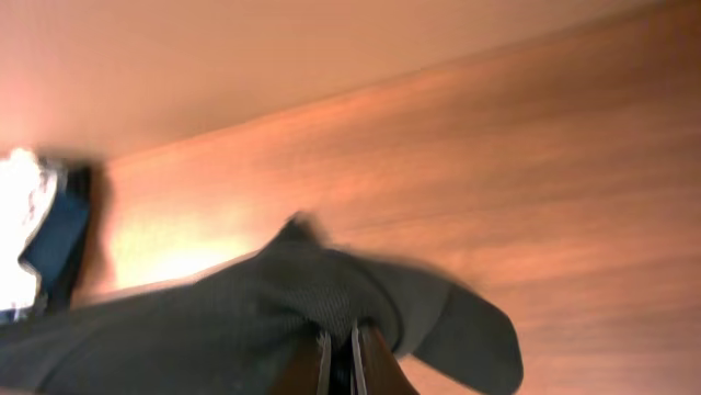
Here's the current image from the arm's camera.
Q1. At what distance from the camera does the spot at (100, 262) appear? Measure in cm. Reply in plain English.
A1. Along the camera's viewing axis, the spot at (100, 262) is 60.7 centimetres out.

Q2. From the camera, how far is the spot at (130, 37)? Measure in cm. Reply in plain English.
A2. Relative to the camera, the spot at (130, 37) sits at a depth of 41.7 centimetres.

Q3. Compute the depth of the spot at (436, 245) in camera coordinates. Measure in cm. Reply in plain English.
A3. In this image, the depth of the spot at (436, 245) is roughly 46.6 centimetres.

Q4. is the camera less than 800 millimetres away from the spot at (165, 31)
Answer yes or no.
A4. yes

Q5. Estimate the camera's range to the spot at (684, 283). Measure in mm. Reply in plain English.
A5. Relative to the camera, the spot at (684, 283) sits at a depth of 382 millimetres.

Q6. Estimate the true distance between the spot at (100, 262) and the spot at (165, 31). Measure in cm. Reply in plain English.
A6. The distance of the spot at (100, 262) from the spot at (165, 31) is about 42.1 centimetres.

